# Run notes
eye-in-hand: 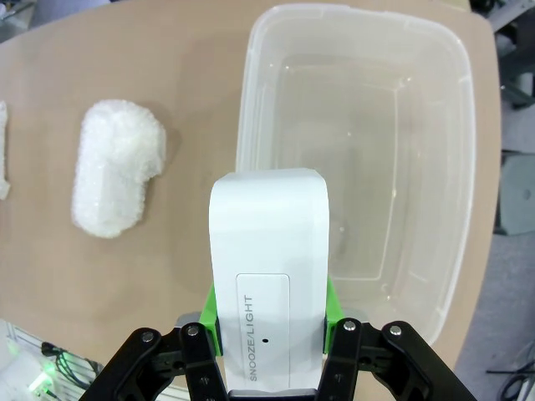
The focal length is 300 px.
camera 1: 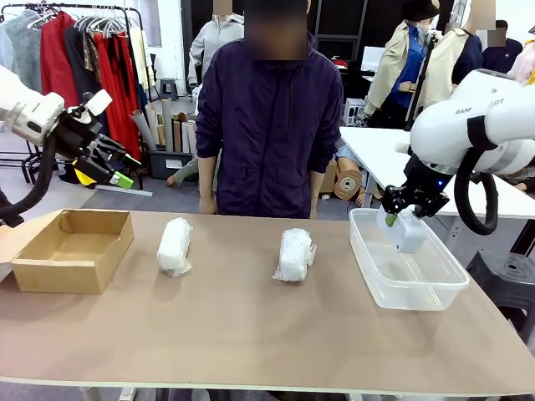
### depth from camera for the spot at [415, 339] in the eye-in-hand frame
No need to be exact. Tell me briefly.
Approximately 91 millimeters.

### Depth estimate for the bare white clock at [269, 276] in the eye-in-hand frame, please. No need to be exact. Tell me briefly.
108 millimeters.

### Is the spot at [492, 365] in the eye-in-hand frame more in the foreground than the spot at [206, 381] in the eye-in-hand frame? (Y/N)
N

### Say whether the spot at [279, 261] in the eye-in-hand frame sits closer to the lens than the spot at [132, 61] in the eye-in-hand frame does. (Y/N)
Y

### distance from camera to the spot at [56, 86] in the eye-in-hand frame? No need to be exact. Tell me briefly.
The spot at [56, 86] in the eye-in-hand frame sits about 371 millimeters away.

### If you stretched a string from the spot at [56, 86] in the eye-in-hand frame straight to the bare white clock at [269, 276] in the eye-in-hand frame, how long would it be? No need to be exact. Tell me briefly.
Best guess: 476 millimeters.

